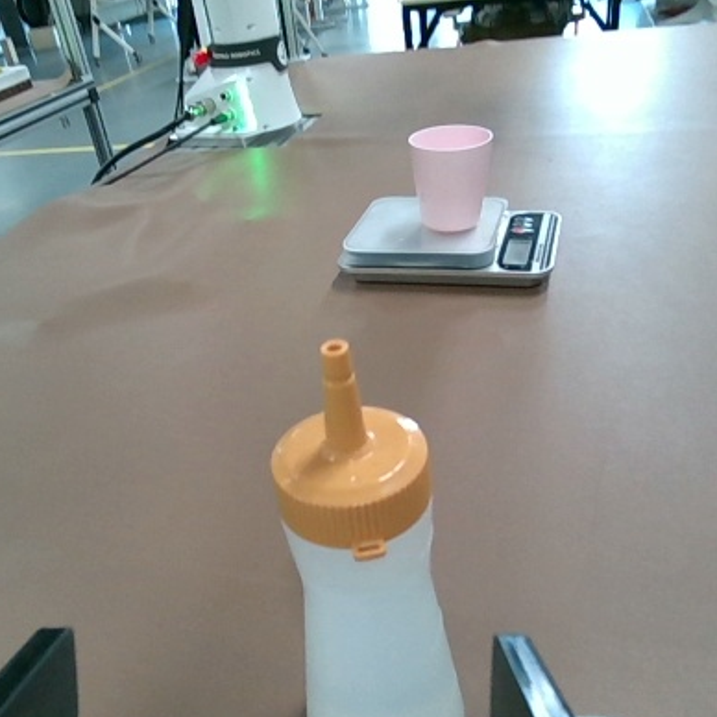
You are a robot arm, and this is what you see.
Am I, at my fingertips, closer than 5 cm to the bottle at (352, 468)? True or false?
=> False
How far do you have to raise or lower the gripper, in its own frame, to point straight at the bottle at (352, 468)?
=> Up by 2.6 cm
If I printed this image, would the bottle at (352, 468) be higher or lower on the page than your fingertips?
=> Higher
